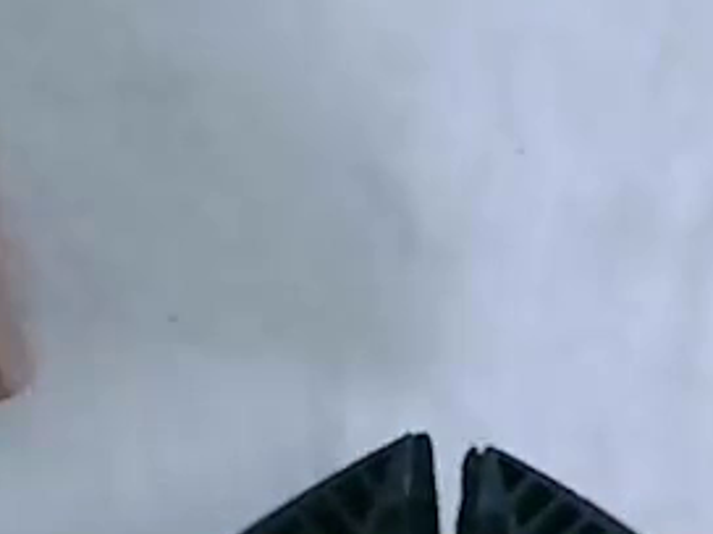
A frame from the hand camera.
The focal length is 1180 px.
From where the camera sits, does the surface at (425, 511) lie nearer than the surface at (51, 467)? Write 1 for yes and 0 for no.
1

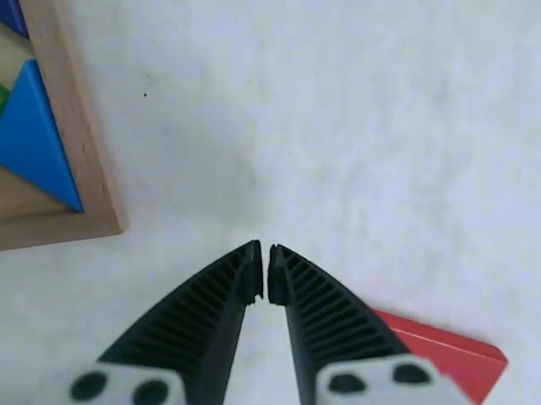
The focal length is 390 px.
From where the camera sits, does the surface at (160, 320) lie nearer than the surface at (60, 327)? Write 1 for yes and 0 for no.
1

